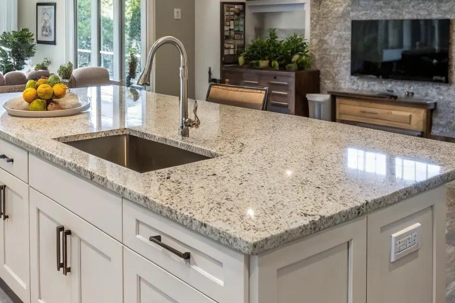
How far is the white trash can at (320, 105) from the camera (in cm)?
581.6
